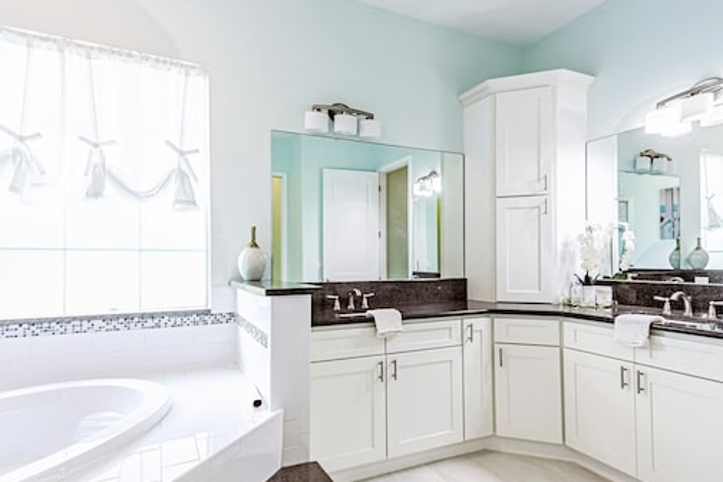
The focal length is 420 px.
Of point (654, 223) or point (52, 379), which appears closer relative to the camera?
point (52, 379)

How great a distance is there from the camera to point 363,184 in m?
2.95

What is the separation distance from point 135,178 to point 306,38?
140cm

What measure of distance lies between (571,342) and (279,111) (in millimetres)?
2293

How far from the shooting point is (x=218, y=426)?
4.99 feet

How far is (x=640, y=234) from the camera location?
2.74m

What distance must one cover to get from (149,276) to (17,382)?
2.56ft

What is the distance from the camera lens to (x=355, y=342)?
7.44 feet

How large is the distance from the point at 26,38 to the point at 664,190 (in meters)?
3.66

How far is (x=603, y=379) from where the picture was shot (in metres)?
2.26

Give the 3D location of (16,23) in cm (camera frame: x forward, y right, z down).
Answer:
(212, -169, -106)

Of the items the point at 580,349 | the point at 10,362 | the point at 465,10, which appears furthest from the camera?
the point at 465,10

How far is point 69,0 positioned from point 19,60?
16.2 inches

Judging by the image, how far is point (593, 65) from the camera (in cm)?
307

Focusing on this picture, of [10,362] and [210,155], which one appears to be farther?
[210,155]

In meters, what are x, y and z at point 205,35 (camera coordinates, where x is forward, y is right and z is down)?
(2.51, -0.91, -1.20)

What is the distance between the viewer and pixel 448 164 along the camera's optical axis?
10.7 ft

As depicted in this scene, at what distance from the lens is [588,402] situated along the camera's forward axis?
7.65 ft

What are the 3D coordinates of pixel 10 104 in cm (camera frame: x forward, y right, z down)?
(206, -169, -65)

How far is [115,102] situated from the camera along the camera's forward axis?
2278mm

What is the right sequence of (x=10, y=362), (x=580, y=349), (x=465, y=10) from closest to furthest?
(x=10, y=362) → (x=580, y=349) → (x=465, y=10)

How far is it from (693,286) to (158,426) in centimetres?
289

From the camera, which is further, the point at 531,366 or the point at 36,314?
the point at 531,366
